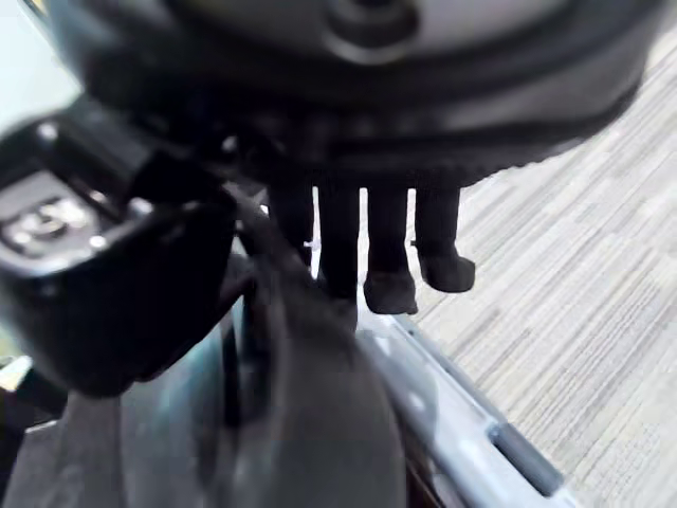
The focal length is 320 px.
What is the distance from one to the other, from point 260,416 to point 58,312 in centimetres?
5.6

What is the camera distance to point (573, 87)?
0.286ft

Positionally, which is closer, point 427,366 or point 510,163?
point 510,163

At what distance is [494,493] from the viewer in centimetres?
9.2

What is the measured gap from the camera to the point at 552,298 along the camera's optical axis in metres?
0.687

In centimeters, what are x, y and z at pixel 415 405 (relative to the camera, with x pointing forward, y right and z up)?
(10.9, 2.3, -4.9)

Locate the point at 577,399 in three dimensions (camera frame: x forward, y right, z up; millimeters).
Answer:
(558, 400, -240)

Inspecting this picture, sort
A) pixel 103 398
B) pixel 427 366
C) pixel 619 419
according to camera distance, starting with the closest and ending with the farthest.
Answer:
pixel 103 398 < pixel 427 366 < pixel 619 419

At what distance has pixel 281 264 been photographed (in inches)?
4.10

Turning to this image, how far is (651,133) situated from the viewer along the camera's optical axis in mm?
851

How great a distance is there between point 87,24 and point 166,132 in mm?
36

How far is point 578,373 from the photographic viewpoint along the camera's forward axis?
58.3 cm

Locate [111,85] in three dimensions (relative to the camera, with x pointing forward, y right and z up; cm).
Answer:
(8.3, -6.3, 4.7)

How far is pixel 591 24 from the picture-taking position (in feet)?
0.256

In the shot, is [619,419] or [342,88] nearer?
[342,88]

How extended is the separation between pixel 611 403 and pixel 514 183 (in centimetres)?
62.1

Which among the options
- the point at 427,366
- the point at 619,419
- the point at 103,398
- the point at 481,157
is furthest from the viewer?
the point at 619,419

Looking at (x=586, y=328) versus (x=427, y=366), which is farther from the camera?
(x=586, y=328)

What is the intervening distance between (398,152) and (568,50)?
0.057m

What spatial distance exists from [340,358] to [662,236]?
0.889 metres

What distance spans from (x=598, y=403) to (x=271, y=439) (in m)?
0.673

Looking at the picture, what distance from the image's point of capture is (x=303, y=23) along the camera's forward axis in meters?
0.075

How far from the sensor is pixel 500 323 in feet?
2.293
